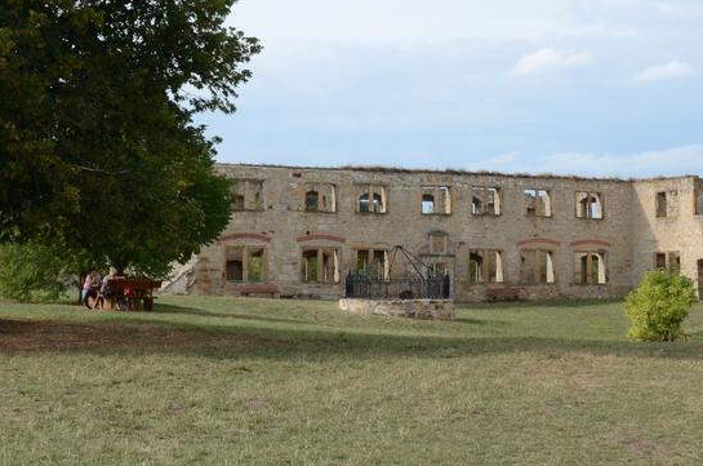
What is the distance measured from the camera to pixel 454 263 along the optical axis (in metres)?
48.5

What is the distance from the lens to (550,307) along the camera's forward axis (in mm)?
42592

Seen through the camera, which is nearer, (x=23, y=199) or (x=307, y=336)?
(x=23, y=199)

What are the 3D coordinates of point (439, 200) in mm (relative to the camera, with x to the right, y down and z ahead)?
(3587, -1337, 49301)

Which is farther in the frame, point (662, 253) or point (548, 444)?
point (662, 253)

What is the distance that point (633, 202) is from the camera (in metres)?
51.1

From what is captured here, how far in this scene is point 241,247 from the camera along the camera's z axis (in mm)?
46174

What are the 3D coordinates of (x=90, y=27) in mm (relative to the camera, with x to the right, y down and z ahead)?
(-3583, -2820, 16403)

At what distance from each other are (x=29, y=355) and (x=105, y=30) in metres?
4.97

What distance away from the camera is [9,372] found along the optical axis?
12.9 meters

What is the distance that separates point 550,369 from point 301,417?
4.37 metres

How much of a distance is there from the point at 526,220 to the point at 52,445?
41.9 metres

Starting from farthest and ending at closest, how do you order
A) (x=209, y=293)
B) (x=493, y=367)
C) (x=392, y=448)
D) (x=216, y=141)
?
(x=209, y=293) → (x=216, y=141) → (x=493, y=367) → (x=392, y=448)

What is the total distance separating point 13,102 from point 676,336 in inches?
550

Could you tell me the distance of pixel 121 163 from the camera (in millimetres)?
17235

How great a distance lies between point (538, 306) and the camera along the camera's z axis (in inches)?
1719

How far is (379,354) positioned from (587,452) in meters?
7.43

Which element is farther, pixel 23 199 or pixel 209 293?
pixel 209 293

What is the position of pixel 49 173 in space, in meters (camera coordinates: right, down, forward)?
(-3.86, -0.76, 15.40)

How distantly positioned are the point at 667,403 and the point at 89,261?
1720 centimetres

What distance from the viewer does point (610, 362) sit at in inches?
587

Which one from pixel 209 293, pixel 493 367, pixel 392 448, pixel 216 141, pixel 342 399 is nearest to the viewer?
pixel 392 448

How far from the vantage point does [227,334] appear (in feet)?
61.4
